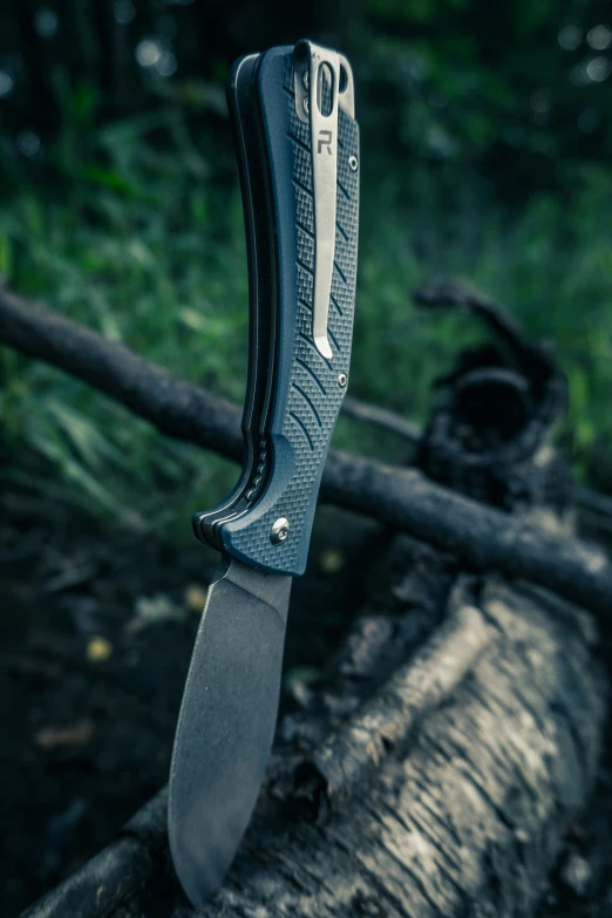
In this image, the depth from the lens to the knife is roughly 219 millimeters.
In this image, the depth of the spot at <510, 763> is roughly 279 millimeters.
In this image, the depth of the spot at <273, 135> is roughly 204 millimeters.
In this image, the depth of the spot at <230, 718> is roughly 231 millimeters.
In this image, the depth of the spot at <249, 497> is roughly 224 millimeters.
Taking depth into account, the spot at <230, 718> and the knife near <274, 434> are 68 millimeters apart.
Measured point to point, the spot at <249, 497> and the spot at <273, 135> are 78 millimeters apart.
